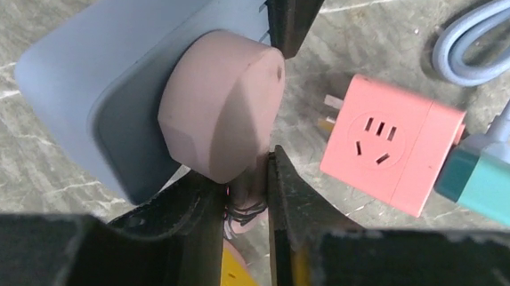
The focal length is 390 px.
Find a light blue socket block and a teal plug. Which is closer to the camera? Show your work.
Light blue socket block: pixel (93, 70), depth ≈ 7.7 cm
Teal plug: pixel (483, 183), depth ≈ 18.6 cm
Depths: 7.7 < 18.6
Answer: light blue socket block
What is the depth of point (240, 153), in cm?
10.3
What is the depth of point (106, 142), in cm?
7.9
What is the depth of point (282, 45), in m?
0.130
